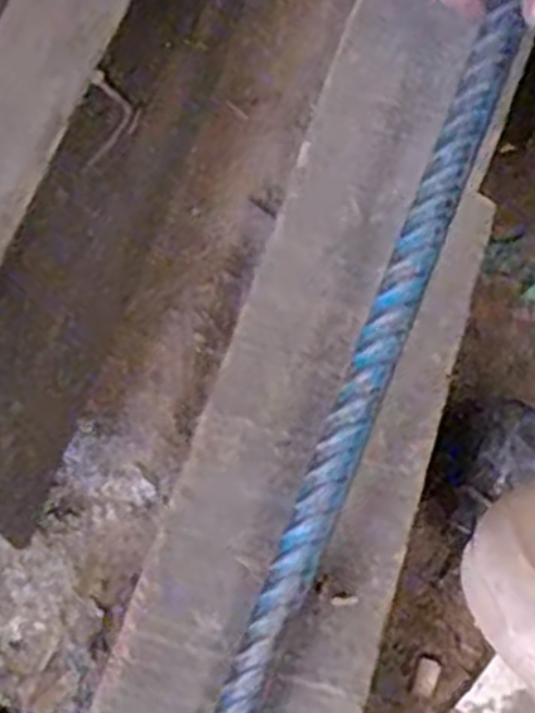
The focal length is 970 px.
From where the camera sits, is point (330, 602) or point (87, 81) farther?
point (87, 81)

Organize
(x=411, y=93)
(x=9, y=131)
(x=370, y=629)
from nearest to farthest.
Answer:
(x=370, y=629)
(x=9, y=131)
(x=411, y=93)

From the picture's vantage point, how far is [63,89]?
498 millimetres

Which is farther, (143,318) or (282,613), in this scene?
(143,318)

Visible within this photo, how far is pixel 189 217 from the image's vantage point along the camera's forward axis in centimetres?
61.7

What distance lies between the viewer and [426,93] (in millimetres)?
545

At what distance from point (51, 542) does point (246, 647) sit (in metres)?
0.181

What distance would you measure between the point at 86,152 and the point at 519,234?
276 mm

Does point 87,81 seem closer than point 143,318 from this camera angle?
Yes

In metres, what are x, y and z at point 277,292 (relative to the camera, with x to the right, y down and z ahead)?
(0.006, -0.032, 0.498)

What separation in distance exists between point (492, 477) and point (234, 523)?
0.537ft

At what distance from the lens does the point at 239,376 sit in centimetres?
47.9

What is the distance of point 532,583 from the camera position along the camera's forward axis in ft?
1.309

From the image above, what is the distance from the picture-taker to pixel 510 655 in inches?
16.42

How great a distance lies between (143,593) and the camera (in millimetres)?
437

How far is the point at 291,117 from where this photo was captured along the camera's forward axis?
666 millimetres

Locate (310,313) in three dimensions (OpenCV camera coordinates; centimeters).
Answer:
(2.3, -2.2, 49.6)

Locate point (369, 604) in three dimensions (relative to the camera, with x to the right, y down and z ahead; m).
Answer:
(0.046, 0.111, 0.436)

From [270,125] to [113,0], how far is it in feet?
0.539

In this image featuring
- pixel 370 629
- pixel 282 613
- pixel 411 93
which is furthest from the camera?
pixel 411 93

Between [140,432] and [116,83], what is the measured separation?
0.192 metres

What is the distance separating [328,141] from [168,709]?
1.005 feet

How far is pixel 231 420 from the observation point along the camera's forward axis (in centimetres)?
47.2
